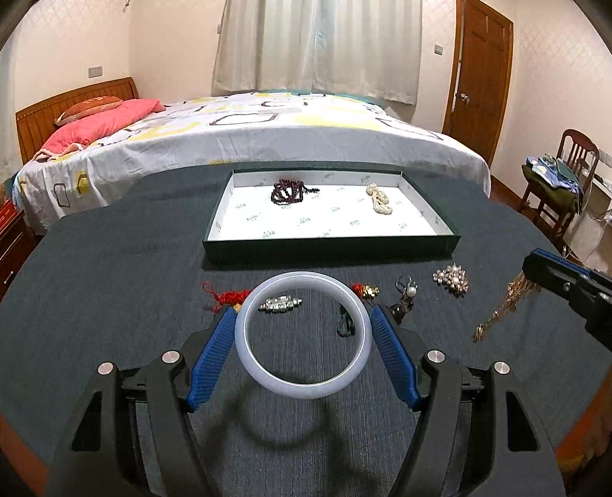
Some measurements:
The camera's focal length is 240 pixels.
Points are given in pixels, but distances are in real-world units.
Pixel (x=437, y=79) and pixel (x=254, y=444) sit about 97.4 in from each other.
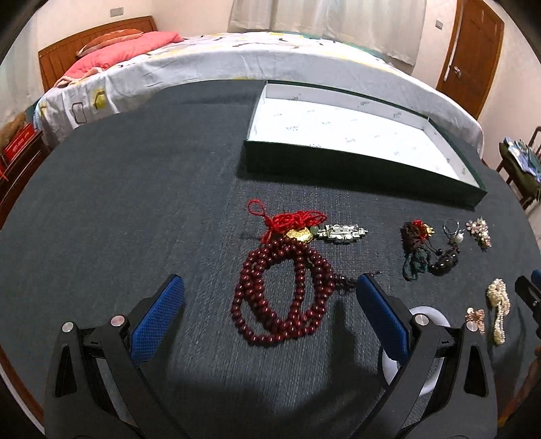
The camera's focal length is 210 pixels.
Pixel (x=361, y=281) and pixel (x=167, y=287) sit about 4.1 in from each other.
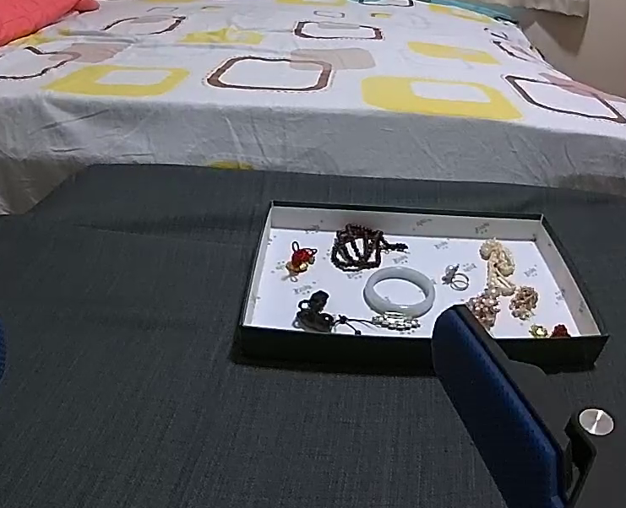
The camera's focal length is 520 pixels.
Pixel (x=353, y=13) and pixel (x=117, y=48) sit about 32.7 in from each other.
